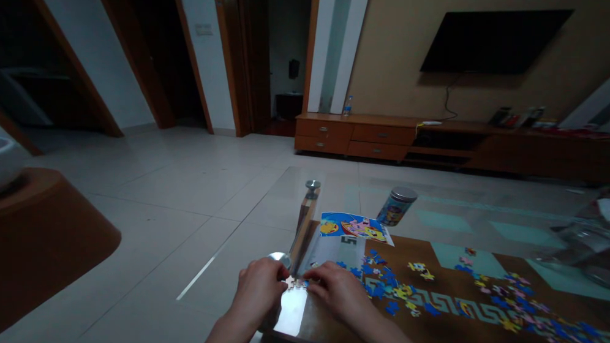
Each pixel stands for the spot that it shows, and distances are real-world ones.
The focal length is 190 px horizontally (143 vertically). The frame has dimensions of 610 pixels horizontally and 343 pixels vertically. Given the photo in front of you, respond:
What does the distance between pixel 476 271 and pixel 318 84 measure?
1.94 meters

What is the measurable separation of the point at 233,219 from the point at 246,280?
0.82m

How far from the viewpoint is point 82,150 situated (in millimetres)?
1580

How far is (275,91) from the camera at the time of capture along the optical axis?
2.87 metres

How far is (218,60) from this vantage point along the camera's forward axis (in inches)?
74.73

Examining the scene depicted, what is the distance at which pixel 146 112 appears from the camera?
7.254ft

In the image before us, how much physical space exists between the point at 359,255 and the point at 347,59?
193.5cm

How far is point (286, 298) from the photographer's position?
25.94 inches

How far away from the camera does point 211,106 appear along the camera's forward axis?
7.142ft

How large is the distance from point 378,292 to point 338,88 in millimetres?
1953

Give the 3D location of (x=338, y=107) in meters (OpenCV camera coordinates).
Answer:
(0.309, -0.793, 1.932)

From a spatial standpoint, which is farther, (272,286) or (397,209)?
(397,209)

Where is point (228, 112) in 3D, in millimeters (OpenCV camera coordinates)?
(-874, -880, 2215)

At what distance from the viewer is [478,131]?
1485 mm

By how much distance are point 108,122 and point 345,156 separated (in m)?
2.45

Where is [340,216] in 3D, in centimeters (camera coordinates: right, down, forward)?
(8.6, 15.0, 46.8)

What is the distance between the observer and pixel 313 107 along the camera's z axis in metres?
1.94

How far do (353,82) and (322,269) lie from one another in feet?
6.39

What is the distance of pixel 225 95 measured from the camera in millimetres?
2100
